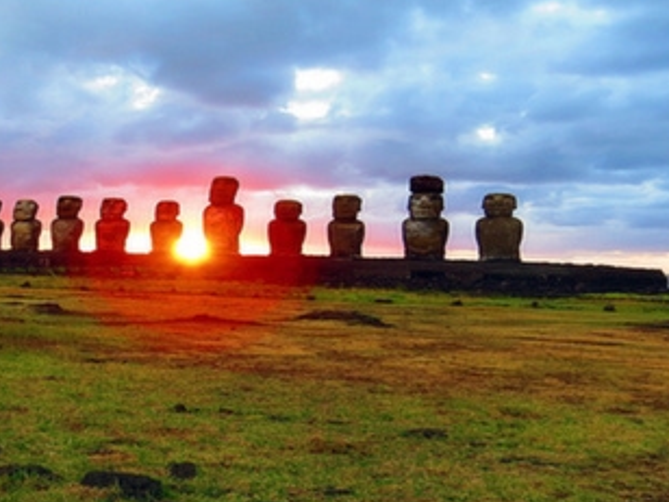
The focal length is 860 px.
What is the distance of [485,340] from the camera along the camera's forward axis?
15381 mm

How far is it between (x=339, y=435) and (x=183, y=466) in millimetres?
1675

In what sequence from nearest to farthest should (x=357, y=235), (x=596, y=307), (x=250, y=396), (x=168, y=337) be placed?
(x=250, y=396) < (x=168, y=337) < (x=596, y=307) < (x=357, y=235)

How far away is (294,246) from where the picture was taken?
3575 centimetres

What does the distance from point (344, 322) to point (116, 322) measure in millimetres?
4643

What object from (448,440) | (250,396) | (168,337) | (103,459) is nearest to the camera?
(103,459)

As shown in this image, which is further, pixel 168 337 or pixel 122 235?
pixel 122 235

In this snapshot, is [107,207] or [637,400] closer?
[637,400]

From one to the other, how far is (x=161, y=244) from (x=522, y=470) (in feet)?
106

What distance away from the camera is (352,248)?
34.6 metres

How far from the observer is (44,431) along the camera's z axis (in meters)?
6.58

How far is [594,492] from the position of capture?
5.90m

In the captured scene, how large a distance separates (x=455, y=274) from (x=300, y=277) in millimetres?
5784

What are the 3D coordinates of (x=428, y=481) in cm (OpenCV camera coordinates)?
(61, 153, 590)

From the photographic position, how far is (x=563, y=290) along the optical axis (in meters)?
30.9

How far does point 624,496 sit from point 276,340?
28.1ft

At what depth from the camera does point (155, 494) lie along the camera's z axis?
512 centimetres

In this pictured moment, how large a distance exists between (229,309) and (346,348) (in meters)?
7.87

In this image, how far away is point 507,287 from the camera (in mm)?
30909

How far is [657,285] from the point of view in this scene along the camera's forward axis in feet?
110

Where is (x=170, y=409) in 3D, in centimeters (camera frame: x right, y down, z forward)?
(-150, 145, 772)

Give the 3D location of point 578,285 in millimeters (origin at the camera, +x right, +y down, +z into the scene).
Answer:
(8331, 1201, 31535)

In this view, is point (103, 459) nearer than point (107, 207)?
Yes
